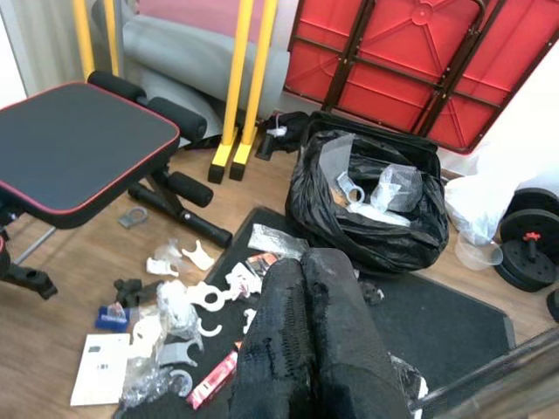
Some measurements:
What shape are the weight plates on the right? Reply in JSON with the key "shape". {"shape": "round"}
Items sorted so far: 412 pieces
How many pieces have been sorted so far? 412 pieces
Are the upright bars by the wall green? No, they're yellow.
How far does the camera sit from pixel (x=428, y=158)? 116.0 cm
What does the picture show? A room with exercise equipment, a bin lined with a black bag, and white parts and packaging scattered over the floor and a dark mat.
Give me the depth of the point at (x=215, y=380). 74.3 cm
